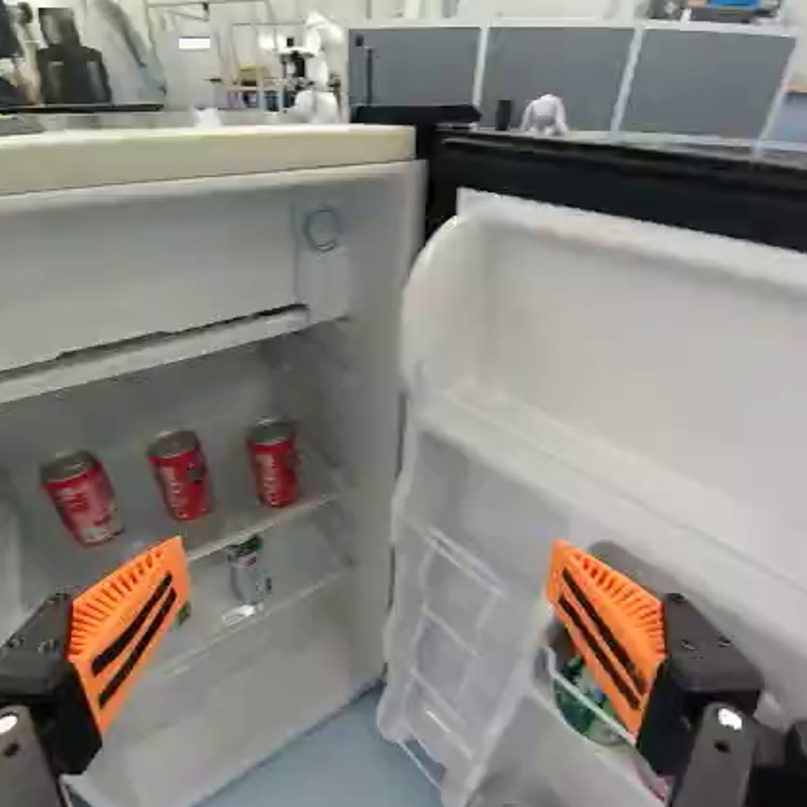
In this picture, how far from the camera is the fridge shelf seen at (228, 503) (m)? The range from the camera to the fridge shelf seen at (228, 503) is 0.617 m.
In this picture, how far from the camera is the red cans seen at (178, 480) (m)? The range from the camera to the red cans seen at (178, 480) is 0.526 m.
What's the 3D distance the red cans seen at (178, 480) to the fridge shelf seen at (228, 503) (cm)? A string stretched from the red cans seen at (178, 480) to the fridge shelf seen at (228, 503) would measure 10.2 cm.
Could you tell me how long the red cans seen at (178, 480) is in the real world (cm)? The longest visible dimension of the red cans seen at (178, 480) is 11.1 cm.
